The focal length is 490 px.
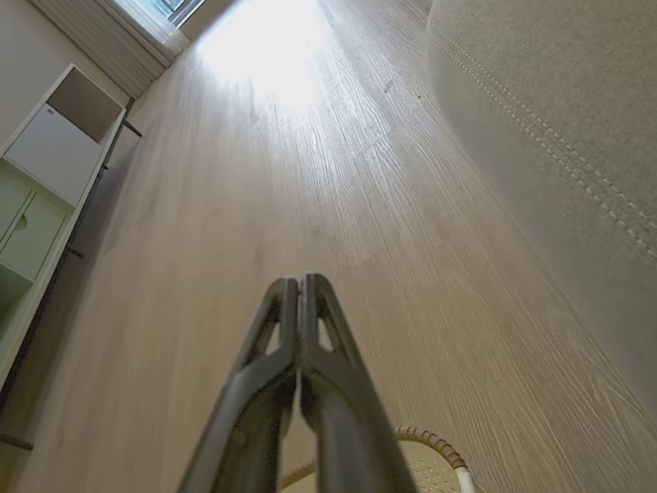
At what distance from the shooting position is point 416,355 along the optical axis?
2.202ft

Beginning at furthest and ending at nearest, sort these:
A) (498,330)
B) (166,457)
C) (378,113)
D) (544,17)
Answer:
(378,113), (166,457), (498,330), (544,17)

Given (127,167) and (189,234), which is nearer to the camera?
(189,234)

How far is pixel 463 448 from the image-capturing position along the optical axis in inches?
22.07

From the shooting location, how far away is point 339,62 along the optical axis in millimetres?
1408

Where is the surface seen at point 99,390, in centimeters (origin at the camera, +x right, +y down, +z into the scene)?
(-57.9, 36.5, 122.5)

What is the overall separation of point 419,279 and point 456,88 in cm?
39.5

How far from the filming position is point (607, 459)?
0.475 meters

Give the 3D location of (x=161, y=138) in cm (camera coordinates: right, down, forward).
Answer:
(-80.9, -51.8, 229.3)

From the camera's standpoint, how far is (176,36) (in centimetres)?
340.2

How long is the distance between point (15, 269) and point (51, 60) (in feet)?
6.588

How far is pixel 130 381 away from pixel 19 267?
66.0 cm

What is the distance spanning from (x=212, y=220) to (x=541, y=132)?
46.42 inches

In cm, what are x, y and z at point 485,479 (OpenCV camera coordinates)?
(16.0, 23.9, 53.1)

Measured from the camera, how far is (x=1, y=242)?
1472mm

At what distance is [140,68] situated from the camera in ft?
11.072

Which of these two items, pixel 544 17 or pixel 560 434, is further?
pixel 560 434

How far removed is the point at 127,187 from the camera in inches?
85.91

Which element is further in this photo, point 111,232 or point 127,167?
point 127,167

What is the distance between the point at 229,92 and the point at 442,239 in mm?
1503

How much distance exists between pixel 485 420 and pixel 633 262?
39.9 cm

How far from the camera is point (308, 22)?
1.826 metres

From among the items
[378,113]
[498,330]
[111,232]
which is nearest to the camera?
[498,330]
